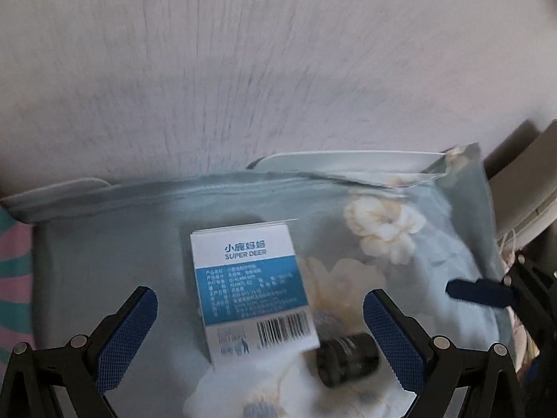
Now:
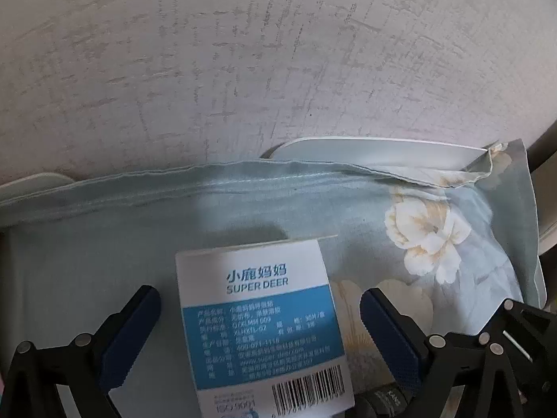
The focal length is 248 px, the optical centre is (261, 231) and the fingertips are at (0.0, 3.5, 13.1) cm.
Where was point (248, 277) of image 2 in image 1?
[239, 249]
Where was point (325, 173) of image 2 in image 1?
[296, 178]
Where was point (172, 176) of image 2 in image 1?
[184, 182]
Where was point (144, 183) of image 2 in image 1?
[164, 187]
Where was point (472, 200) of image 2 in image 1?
[430, 196]
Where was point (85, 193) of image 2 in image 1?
[117, 194]
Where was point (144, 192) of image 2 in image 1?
[163, 193]
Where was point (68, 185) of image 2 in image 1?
[104, 188]
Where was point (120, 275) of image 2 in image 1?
[143, 256]
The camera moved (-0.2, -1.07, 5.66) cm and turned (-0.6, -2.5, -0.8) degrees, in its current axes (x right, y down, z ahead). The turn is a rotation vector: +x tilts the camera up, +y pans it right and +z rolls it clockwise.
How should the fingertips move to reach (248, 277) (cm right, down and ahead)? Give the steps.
Match in image 1: (239, 249)
Lens distortion: small
Without the rotation = (239, 249) rotated by (0.6, 2.5, 0.8) degrees = (250, 246)
Disparity in y = 246 - 277 = -31 px
Pixels from centre = 246 - 231 = 15 px
Depth = (focal length * move down - pixels from centre * move ahead) / disparity = (248 * (-1.07) - 15 * 5.66) / (-31) = (-265.36 - 84.9) / (-31) = -350.26 / (-31) = 11.3 cm
Right of the camera = (x - centre x) * depth / focal length = (248 - 261) * 11.3 / 248 = -0.6 cm
Down from the camera = (y - centre y) * depth / focal length = (277 - 231) * 11.3 / 248 = 2.1 cm
Offset = (right, down, depth) - fingertips = (-0.6, 2.1, 11.3) - (0.0, 3.5, 13.1) = (-0.6, -1.4, -1.8) cm
Between the fingers? maybe
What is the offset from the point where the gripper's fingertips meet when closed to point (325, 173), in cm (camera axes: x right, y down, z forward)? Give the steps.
Match in image 1: (296, 178)
Lens distortion: too large to triangulate
Estimated depth: about 16.4 cm
Right of the camera: about 4.5 cm
Down from the camera: about -4.0 cm
Offset = (right, down, depth) - fingertips = (4.5, -4.0, 16.4) - (0.0, 3.5, 13.1) = (4.5, -7.5, 3.3) cm
Between the fingers? no
